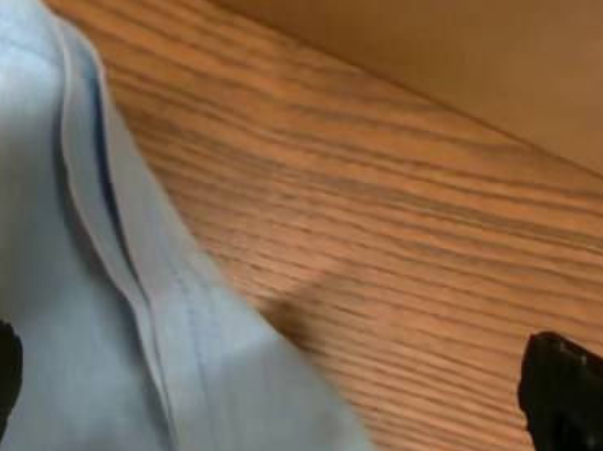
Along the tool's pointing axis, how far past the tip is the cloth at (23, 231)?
4.8 centimetres
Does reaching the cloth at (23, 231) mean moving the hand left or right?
left
